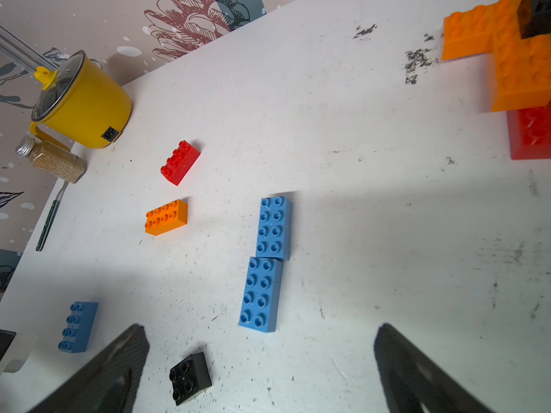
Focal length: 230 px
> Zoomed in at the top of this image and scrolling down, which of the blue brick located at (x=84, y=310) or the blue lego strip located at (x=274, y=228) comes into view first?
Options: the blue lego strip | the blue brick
the blue lego strip
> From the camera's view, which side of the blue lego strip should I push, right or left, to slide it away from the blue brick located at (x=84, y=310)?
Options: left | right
left
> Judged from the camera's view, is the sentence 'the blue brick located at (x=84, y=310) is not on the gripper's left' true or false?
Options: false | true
false
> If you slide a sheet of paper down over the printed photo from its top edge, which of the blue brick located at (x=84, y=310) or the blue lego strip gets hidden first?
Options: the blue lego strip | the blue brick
the blue lego strip
